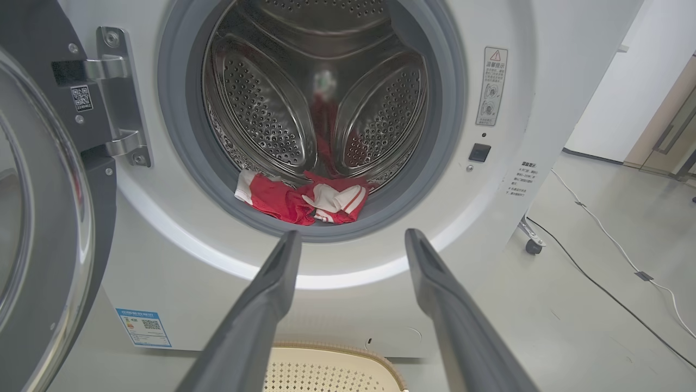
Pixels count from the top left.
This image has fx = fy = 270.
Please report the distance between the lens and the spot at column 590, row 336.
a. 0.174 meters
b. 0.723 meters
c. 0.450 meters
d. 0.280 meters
b.
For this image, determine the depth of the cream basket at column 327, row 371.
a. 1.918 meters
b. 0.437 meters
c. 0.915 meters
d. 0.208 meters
b.
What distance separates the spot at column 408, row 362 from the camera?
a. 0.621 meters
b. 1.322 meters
a.
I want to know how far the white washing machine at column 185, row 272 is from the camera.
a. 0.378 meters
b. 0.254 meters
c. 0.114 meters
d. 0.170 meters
a.
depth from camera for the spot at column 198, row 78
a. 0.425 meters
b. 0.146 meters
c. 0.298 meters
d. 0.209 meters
c.
